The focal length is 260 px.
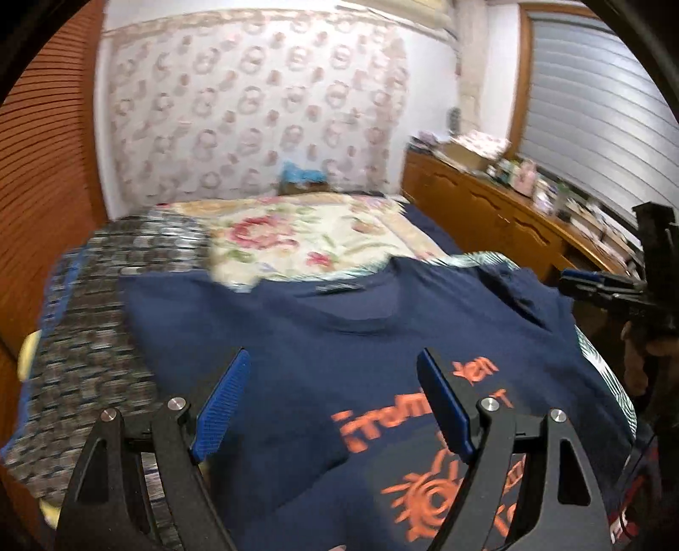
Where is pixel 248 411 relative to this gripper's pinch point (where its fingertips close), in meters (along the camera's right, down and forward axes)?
(-0.060, 0.056, 0.035)

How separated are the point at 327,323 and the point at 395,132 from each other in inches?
77.82

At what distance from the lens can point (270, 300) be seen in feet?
0.889

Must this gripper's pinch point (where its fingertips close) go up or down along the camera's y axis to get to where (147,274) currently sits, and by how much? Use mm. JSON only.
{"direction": "up", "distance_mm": 44}

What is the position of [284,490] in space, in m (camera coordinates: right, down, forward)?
(-0.031, 0.132, 0.128)

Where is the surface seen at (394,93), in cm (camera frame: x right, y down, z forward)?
(46.9, -144.3, 152.6)

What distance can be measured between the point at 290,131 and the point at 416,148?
3.194ft

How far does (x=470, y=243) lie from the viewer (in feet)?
4.692

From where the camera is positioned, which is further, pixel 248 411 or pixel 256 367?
pixel 256 367

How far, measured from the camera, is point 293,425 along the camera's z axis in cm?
17.1

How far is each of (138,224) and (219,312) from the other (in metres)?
0.141

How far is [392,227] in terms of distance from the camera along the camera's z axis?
3.665 ft

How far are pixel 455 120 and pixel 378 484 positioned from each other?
2.320m

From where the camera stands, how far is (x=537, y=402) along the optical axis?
0.197 m

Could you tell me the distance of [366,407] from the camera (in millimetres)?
197

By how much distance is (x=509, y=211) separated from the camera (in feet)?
3.734

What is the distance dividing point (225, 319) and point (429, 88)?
226.1 centimetres

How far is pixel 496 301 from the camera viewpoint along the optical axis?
1.086 ft

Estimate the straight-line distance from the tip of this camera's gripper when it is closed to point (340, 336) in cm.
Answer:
12.5

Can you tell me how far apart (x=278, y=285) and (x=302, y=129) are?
1.679m

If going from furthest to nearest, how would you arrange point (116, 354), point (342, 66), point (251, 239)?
point (342, 66) > point (251, 239) > point (116, 354)

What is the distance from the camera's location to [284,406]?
0.182 meters

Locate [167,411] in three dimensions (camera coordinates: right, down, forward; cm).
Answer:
(-5.3, 4.0, 6.4)

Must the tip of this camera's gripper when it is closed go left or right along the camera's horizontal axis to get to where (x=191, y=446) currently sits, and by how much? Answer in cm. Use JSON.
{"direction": "left", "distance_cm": 3.9}

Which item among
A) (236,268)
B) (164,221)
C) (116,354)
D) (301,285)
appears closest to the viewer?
(116,354)

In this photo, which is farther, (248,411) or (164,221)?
(164,221)

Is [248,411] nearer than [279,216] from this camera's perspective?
Yes
